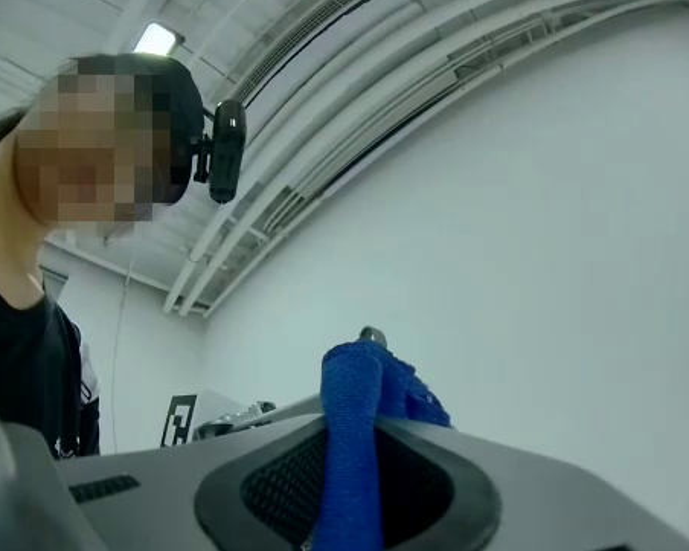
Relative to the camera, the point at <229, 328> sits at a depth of one hundred ninety-six centimetres.
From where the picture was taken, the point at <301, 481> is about seven centimetres away.
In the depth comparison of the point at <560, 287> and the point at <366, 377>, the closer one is the point at <366, 377>.
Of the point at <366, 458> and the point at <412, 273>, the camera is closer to the point at <366, 458>.
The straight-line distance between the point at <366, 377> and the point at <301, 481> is five centimetres.
